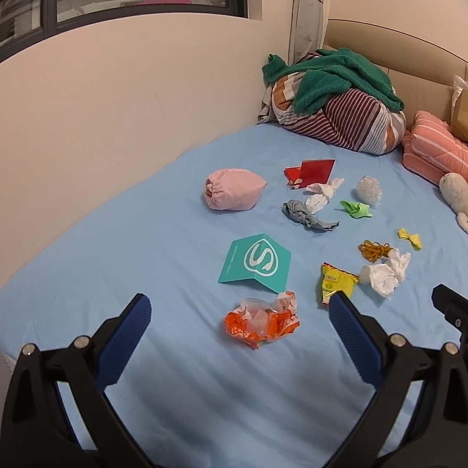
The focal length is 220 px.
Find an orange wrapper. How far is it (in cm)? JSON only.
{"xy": [261, 320], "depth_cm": 25.0}
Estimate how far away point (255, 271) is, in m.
0.31
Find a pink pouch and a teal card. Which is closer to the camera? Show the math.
Pink pouch: at (234, 190), depth ~ 41.4 cm
Teal card: at (256, 262), depth ~ 32.2 cm
Compare the depths: 32.2 < 41.4
Answer: teal card
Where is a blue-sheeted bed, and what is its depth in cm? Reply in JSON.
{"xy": [152, 248], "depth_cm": 39.3}
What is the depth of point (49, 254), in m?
0.39
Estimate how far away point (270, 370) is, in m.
0.24
